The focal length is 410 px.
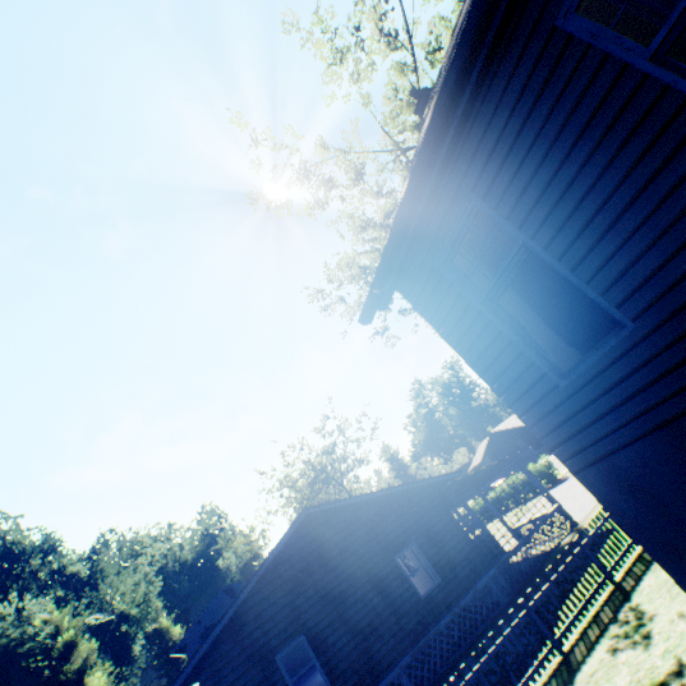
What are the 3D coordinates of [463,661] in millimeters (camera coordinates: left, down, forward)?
(-3834, 10169, 12809)

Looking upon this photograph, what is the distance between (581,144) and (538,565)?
1707 cm

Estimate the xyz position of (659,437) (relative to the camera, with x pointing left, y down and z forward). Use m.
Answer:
(-2.92, 0.87, 3.77)

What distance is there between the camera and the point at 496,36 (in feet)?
11.7

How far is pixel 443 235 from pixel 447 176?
0.65m

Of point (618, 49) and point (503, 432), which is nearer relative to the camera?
point (618, 49)

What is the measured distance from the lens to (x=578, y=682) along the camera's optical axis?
26.0ft

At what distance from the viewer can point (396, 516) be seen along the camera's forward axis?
51.7 ft

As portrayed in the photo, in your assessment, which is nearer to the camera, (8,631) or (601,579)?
(601,579)

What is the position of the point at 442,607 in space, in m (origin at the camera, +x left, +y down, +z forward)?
(-3.50, 9.30, 14.14)

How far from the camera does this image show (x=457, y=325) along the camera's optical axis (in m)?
5.26

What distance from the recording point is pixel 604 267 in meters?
3.63

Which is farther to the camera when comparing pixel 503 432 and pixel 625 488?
pixel 503 432

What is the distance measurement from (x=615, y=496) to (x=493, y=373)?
5.86 feet

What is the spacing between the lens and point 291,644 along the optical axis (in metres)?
12.6

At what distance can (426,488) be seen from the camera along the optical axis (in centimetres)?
1670

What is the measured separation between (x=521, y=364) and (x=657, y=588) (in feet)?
27.1

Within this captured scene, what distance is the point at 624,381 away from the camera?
3845 millimetres

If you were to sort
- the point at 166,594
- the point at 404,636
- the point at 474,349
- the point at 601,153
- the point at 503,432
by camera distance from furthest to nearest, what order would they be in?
the point at 166,594 → the point at 503,432 → the point at 404,636 → the point at 474,349 → the point at 601,153

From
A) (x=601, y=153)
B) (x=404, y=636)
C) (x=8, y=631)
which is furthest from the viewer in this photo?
(x=8, y=631)

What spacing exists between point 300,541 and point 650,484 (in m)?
12.8

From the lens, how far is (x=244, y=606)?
13.0 metres

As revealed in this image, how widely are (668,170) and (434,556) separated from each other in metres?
15.3
